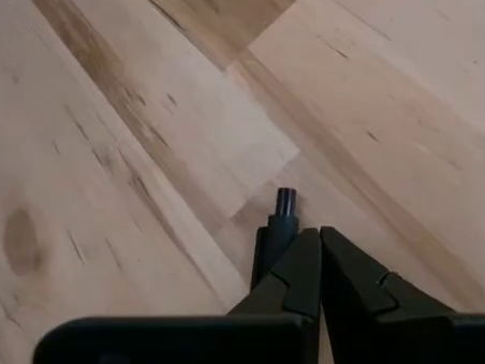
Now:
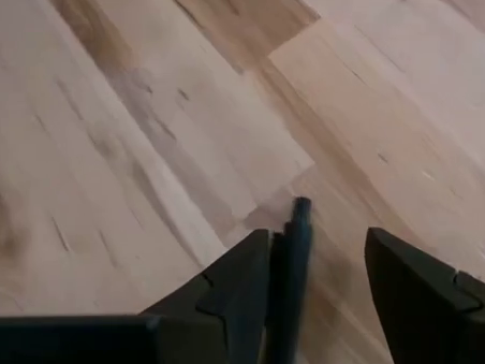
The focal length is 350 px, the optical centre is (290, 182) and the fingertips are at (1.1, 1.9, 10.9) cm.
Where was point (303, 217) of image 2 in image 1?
[286, 208]
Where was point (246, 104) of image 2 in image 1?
[229, 100]
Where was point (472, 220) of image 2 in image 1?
[476, 193]
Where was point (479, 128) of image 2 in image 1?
[478, 87]
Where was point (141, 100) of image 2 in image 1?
[135, 111]
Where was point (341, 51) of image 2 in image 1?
[321, 28]
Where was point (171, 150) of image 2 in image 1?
[164, 156]
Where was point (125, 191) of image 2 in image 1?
[126, 200]
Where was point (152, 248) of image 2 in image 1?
[152, 252]
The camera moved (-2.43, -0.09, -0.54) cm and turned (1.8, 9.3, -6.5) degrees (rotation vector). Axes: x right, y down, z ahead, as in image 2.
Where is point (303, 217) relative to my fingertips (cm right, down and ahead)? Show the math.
Same point in image 1: (286, 208)
Lens distortion: small
With the camera's turn undone = (286, 208) rotated by (-1.8, -9.3, 6.5) degrees = (225, 216)
Disparity in x = 225 - 303 = -78 px
Pixels from centre = 225 - 290 = -65 px
Depth = (focal length * move right - pixels from centre * move ahead) / disparity = (350 * (-2.43) - (-65) * (-0.54)) / (-78) = (-850.5 - 35.1) / (-78) = -885.6 / (-78) = 11.4 cm
Right of the camera = (x - centre x) * depth / focal length = (303 - 290) * 11.4 / 350 = 0.4 cm
Down from the camera = (y - centre y) * depth / focal length = (217 - 182) * 11.4 / 350 = 1.1 cm
From the fingertips = (right, down, depth) - fingertips = (0.4, 1.1, 11.4) - (1.1, 1.9, 10.9) = (-0.7, -0.8, 0.5) cm
Between the fingers? maybe
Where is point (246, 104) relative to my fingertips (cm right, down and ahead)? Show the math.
Same point in image 1: (229, 100)
Lens distortion: small
With the camera's turn undone = (229, 100) rotated by (-1.8, -9.3, 6.5) degrees = (179, 99)
Disparity in x = 179 - 246 = -67 px
Pixels from centre = 179 - 290 = -111 px
Depth = (focal length * move right - pixels from centre * move ahead) / disparity = (350 * (-2.43) - (-111) * (-0.54)) / (-67) = (-850.5 - 59.94) / (-67) = -910.44 / (-67) = 13.6 cm
Right of the camera = (x - centre x) * depth / focal length = (246 - 290) * 13.6 / 350 = -1.7 cm
Down from the camera = (y - centre y) * depth / focal length = (104 - 182) * 13.6 / 350 = -3.0 cm
From the fingertips = (right, down, depth) - fingertips = (-1.7, -3.0, 13.6) - (1.1, 1.9, 10.9) = (-2.8, -4.9, 2.7) cm
Between the fingers? no
